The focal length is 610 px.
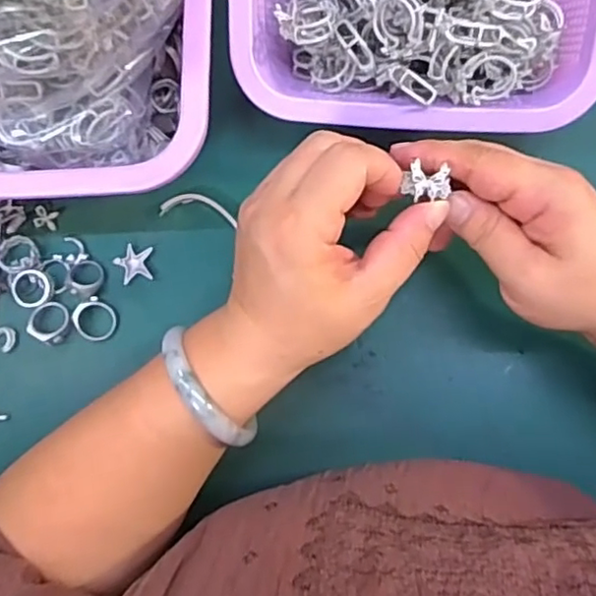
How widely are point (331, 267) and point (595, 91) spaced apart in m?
0.172

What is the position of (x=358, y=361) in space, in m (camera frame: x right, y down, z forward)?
(0.035, 0.037, 0.359)

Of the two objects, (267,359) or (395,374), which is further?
(395,374)

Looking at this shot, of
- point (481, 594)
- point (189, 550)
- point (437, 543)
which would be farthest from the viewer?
point (189, 550)

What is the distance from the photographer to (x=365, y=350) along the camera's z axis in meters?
0.359

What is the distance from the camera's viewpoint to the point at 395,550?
254mm

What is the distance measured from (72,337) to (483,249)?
241 millimetres

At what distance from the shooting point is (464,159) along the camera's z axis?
0.884 feet

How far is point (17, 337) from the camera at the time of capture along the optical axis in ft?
1.223

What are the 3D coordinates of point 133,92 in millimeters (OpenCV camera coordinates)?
(-89, -111, 331)

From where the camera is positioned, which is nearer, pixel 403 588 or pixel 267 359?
pixel 403 588

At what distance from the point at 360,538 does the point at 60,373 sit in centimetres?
21.0

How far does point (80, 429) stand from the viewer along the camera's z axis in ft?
0.991

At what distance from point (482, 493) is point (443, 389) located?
0.196ft

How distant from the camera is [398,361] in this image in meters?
0.357

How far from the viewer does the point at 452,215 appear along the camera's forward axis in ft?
0.924

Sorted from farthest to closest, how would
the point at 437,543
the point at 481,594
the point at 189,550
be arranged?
the point at 189,550, the point at 437,543, the point at 481,594

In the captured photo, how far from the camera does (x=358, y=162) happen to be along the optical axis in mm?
248

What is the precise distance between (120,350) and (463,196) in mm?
218

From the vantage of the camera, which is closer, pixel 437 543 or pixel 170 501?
pixel 437 543

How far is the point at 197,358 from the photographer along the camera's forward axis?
0.287 metres

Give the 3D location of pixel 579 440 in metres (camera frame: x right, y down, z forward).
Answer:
(0.158, 0.080, 0.344)

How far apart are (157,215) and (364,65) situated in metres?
0.151
